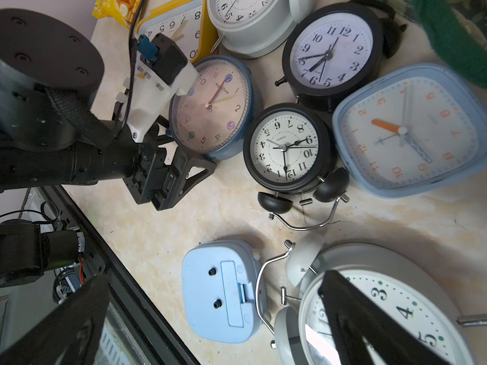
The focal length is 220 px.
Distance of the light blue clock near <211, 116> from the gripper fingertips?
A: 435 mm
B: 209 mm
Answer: B
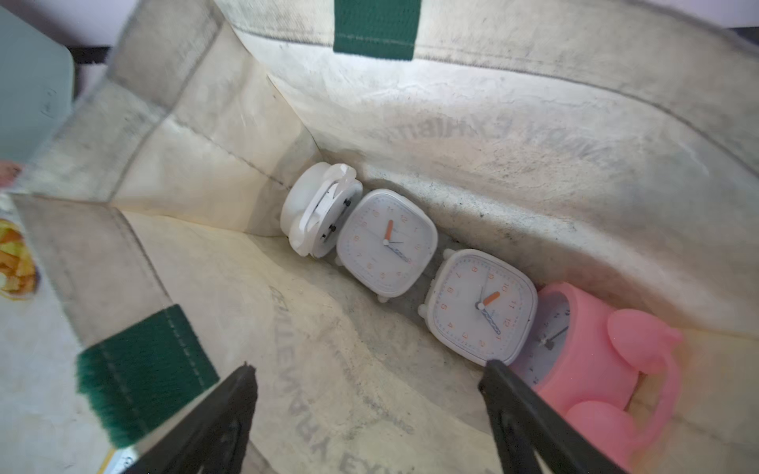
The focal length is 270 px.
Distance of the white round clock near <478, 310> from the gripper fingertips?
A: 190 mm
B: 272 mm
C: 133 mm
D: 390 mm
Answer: A
